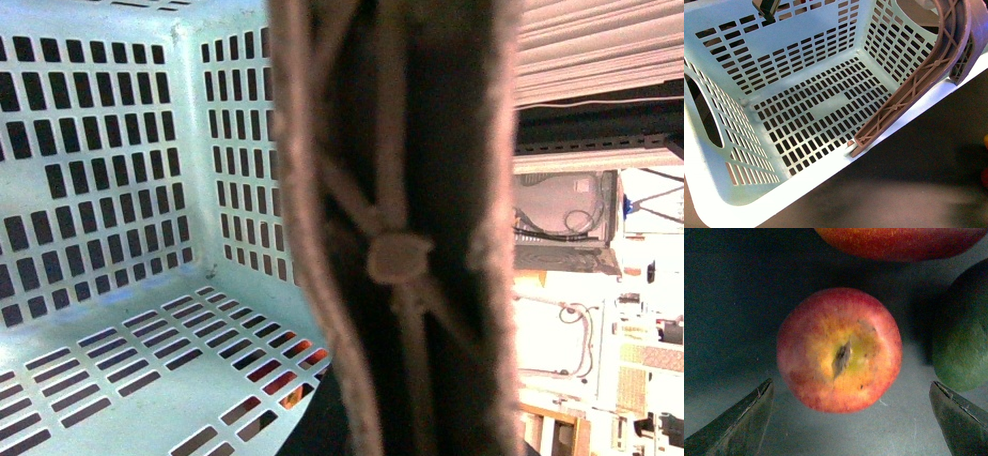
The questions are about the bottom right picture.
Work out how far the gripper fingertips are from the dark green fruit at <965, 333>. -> 6.9cm
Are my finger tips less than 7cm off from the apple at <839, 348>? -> yes
